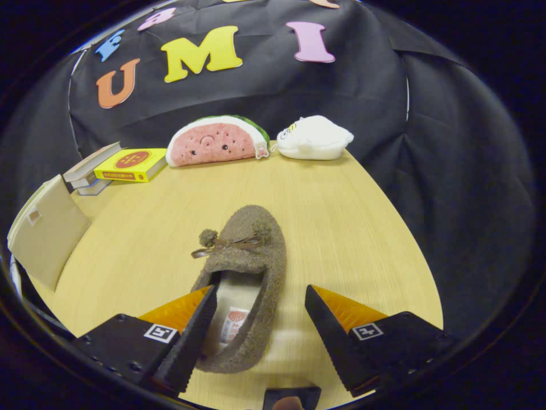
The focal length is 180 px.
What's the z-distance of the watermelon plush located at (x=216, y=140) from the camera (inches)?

17.5 inches.

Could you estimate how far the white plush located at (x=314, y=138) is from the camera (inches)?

16.7 inches.

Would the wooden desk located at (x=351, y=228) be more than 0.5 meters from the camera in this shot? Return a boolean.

False

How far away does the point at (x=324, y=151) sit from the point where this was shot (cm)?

43.4 centimeters.

